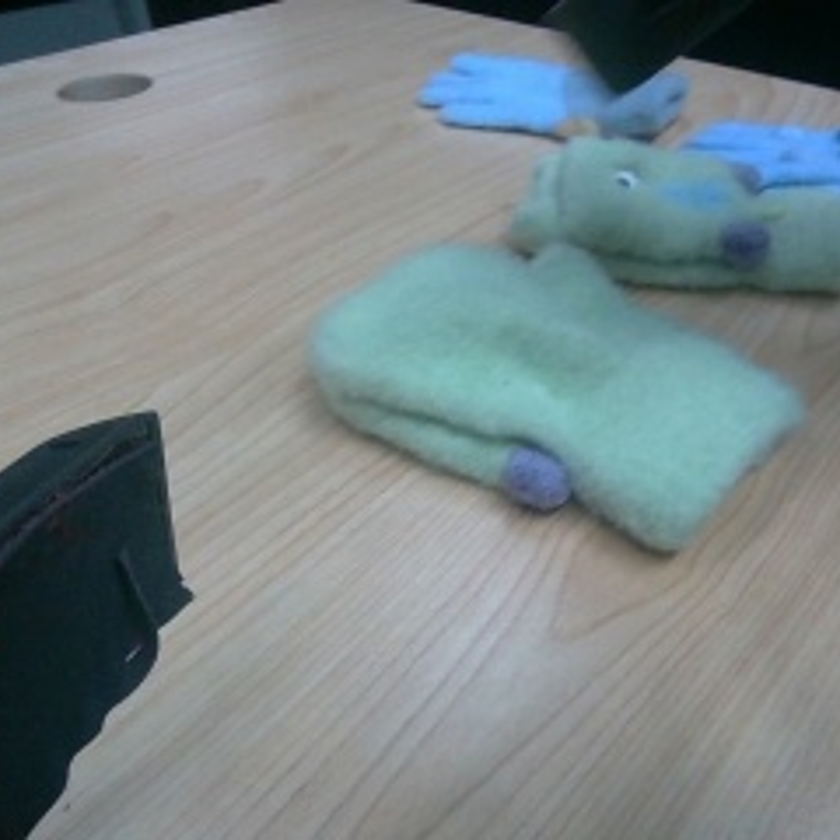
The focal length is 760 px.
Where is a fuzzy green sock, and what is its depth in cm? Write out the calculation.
Location: (491, 358)
Opposite edges: (361, 288), (747, 471)
Span in the image = √((747 - 361)² + (471 - 288)²) = 427 px
True span ≈ 10.5 cm
Distance = focal length × true span / span in the image = 760 × 10.5 / 427 = 18.7 cm
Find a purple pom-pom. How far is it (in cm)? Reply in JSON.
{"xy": [537, 484], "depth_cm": 16.8}
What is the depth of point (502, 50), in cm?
45.9
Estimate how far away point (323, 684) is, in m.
0.141
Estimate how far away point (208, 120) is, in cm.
37.3
